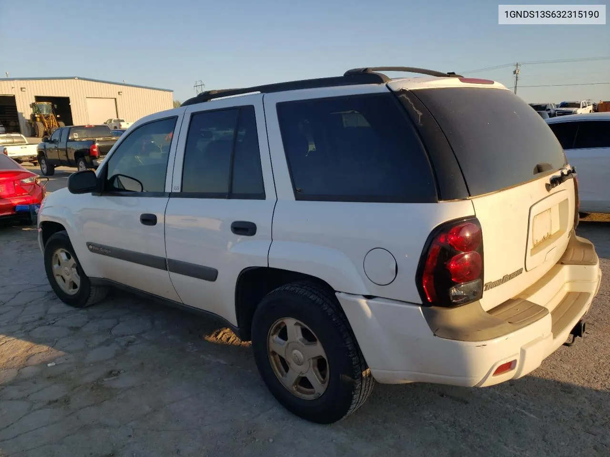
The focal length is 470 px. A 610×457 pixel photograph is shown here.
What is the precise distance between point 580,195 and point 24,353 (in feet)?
23.3

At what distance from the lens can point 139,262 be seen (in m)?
3.65

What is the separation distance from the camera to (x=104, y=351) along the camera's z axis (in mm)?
3719

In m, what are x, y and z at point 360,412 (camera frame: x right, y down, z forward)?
(0.33, 1.10, 2.78)

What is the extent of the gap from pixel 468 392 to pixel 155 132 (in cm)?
290

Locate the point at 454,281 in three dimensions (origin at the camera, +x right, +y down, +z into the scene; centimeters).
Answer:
(67, 24, 210)

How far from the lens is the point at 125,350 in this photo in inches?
147

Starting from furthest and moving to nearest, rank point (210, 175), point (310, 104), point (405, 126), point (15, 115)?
point (15, 115) → point (210, 175) → point (310, 104) → point (405, 126)

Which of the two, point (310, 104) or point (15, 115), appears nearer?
point (310, 104)

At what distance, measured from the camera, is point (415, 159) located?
219 centimetres

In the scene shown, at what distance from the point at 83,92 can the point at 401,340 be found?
48415mm

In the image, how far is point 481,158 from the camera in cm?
228

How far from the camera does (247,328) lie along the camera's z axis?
3.07 m

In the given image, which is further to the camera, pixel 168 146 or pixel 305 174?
pixel 168 146

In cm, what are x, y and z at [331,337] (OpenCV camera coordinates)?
(14, 56, 240)

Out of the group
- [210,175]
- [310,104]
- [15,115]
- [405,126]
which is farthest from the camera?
[15,115]

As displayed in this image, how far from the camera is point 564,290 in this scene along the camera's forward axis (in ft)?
9.18

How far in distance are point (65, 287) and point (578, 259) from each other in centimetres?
448

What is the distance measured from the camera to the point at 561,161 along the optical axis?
2.95 meters

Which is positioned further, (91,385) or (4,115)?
(4,115)

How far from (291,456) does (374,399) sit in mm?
695

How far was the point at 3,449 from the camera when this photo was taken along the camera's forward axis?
2584 millimetres

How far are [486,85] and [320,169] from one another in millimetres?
1133
